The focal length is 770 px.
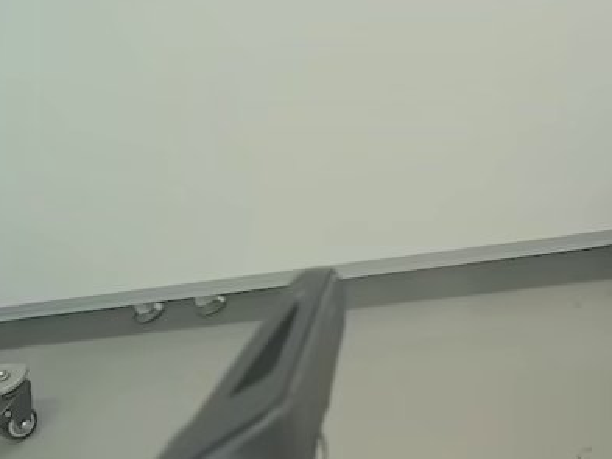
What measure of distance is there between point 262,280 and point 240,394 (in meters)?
0.829

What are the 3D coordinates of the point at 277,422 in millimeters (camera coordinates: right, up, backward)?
(-3, -21, -86)

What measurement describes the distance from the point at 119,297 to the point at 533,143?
53.5cm

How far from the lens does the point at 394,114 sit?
76.2 centimetres

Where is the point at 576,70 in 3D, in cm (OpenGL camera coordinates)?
(25.5, 15.1, -68.9)

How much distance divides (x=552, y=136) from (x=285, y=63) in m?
0.271

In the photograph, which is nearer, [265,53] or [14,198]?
[265,53]

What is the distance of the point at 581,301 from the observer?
806mm

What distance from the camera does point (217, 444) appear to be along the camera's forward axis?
84mm

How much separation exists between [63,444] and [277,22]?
0.517 meters

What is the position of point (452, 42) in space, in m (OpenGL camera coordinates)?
(0.137, 0.176, -0.707)

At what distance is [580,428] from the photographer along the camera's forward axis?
663mm

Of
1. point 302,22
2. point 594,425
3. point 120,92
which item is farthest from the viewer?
point 120,92

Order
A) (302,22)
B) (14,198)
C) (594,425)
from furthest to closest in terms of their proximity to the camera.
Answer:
1. (14,198)
2. (302,22)
3. (594,425)

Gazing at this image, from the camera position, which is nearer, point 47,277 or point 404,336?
point 404,336

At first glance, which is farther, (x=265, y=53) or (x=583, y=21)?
(x=265, y=53)

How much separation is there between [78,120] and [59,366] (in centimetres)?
34.4

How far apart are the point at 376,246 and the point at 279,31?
0.844 ft

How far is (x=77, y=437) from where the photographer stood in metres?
0.903

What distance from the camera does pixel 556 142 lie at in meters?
0.733

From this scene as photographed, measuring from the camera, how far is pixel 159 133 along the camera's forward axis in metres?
0.837

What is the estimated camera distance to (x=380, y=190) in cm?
81.4

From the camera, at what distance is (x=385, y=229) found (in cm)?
84.0
